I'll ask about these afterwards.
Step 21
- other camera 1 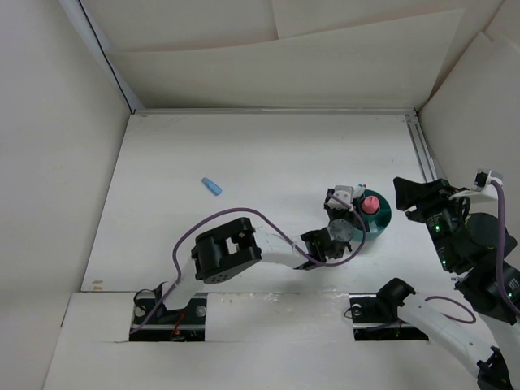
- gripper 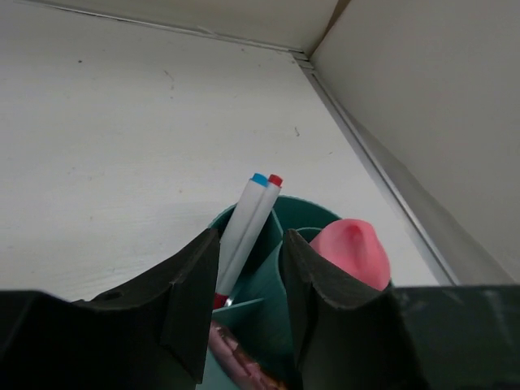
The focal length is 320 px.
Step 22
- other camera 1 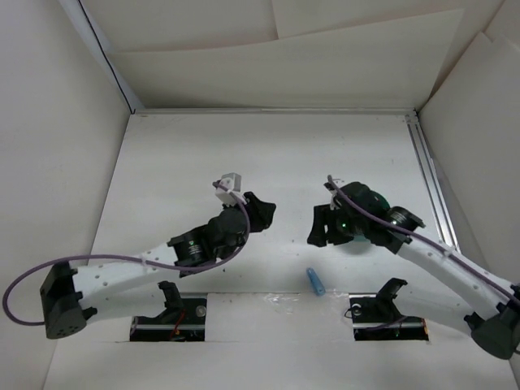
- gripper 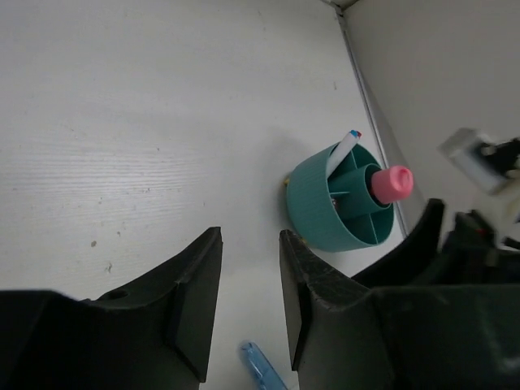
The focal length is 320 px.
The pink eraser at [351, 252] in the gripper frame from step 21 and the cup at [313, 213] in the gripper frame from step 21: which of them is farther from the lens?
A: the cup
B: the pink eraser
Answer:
A
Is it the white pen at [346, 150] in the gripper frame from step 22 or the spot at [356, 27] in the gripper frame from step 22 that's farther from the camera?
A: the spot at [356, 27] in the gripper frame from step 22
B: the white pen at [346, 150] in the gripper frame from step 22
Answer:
A
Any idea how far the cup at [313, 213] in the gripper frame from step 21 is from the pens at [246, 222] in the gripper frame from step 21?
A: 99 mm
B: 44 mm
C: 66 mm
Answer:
C
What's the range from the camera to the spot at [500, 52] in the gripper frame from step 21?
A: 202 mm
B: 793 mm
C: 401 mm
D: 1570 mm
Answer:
C
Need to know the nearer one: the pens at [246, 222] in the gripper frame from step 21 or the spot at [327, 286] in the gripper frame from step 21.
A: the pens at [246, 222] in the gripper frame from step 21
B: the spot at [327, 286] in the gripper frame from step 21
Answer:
B
